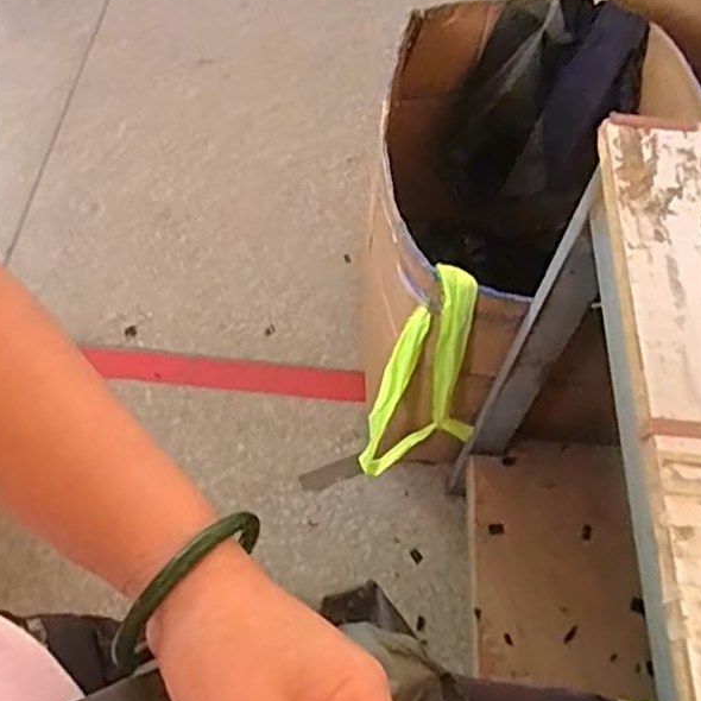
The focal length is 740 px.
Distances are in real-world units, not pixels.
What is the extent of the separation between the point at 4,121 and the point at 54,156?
14.6cm

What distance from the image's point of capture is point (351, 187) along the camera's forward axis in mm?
1484

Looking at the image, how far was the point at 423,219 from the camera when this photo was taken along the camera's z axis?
1.36m

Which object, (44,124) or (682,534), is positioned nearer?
(682,534)

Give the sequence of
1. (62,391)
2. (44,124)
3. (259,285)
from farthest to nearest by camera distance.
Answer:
(44,124) → (259,285) → (62,391)

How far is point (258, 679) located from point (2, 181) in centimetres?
143.5

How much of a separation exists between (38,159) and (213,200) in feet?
1.23

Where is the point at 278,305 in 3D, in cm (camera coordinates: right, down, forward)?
(-13.1, -8.2, 134.8)

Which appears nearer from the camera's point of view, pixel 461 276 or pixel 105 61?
pixel 461 276

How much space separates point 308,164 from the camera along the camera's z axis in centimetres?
151.2

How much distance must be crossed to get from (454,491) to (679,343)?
2.391 ft

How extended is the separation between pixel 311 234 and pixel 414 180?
9.15 inches

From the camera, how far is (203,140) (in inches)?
59.91

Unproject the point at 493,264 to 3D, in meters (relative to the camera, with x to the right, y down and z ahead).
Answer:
(0.264, -0.160, 1.371)

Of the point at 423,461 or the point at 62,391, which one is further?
the point at 423,461

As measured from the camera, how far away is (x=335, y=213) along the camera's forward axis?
1.46 m

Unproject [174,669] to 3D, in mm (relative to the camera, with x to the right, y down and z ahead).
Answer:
(-61, 110, 258)

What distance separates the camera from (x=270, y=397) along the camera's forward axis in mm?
1256

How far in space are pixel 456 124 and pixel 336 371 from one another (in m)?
0.46

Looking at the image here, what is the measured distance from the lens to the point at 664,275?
51.1 centimetres

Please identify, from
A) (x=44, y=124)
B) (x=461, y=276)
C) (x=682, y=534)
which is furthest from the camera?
(x=44, y=124)

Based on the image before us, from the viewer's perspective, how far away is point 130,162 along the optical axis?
1491 mm

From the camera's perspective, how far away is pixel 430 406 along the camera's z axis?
96.4 centimetres
